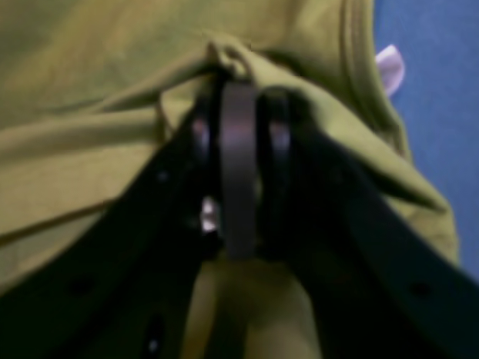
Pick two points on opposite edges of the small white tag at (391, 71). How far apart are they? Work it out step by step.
Physical size ≈ 1.4 cm
Edges: (385, 48), (397, 89)
Size in the image = √((397 − 385)² + (89 − 48)²) = 43 px
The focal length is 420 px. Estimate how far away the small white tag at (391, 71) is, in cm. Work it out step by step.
Depth = focal length × physical size / size in the image = 420 × 1.4 / 43 = 13.7 cm
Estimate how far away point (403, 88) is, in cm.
14.0
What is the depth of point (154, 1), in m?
0.139
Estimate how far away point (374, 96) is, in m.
0.118
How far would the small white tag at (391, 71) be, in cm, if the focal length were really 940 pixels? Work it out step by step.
Depth = focal length × physical size / size in the image = 940 × 1.4 / 43 = 30.6 cm
